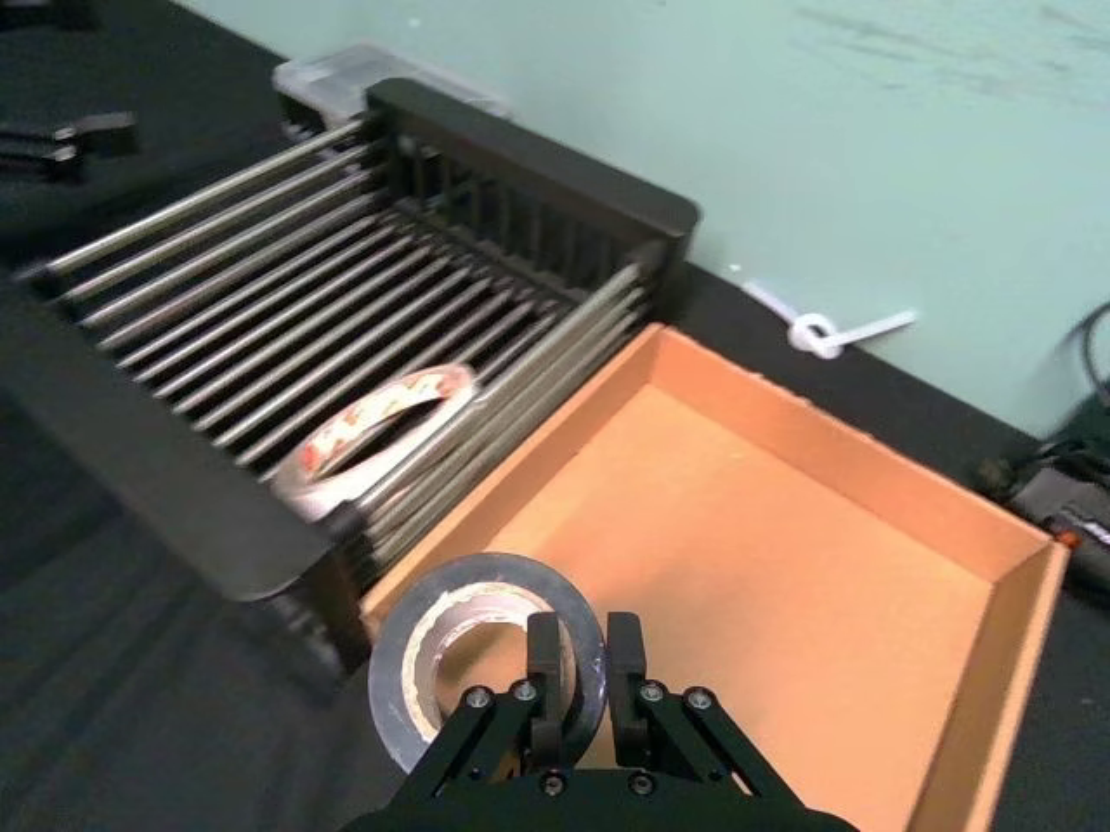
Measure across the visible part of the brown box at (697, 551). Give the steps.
Actual size ≈ 20.7 cm
Opposite edges: (497, 470), (1029, 685)
Size in the image = sqrt((1029 - 497)^2 + (685 - 470)^2) = 574 px
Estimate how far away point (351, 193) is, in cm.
41.4
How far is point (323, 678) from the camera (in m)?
0.26
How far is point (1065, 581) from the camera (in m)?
0.31
